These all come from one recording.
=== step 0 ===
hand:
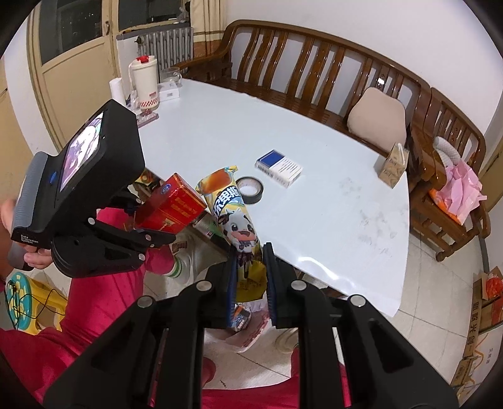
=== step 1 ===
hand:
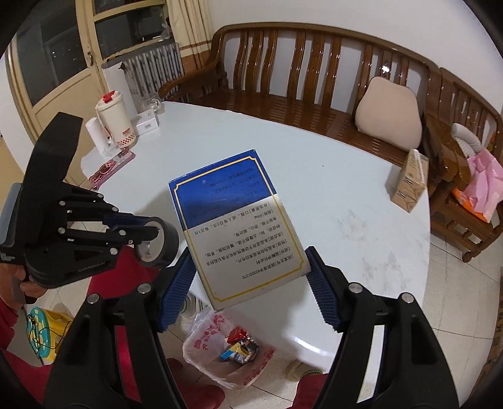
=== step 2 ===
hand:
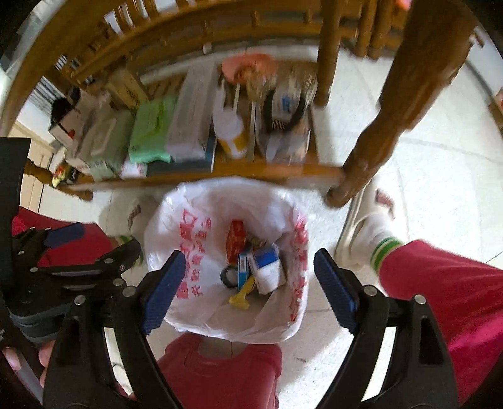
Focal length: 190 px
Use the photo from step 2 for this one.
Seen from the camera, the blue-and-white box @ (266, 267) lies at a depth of 324mm.
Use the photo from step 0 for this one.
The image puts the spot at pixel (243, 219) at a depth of 107mm.
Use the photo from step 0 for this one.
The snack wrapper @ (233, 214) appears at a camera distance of 107mm.
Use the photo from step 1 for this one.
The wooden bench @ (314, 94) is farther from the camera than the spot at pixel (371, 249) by 808mm.
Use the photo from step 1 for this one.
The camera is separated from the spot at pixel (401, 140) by 761mm.
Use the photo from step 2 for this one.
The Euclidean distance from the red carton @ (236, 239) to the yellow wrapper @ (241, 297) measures 114mm.
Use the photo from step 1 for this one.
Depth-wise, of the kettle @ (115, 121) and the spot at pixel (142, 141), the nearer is the kettle @ (115, 121).
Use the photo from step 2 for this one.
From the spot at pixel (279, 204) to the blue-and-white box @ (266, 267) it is 119mm.
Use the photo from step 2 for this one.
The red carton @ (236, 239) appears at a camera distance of 375mm.
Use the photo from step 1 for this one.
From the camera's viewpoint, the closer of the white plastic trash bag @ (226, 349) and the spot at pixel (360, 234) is the spot at pixel (360, 234).
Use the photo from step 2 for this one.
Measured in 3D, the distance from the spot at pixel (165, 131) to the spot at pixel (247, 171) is 174mm.
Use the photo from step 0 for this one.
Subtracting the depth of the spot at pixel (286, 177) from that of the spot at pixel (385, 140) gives 557mm.
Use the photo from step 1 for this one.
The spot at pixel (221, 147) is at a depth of 470mm.
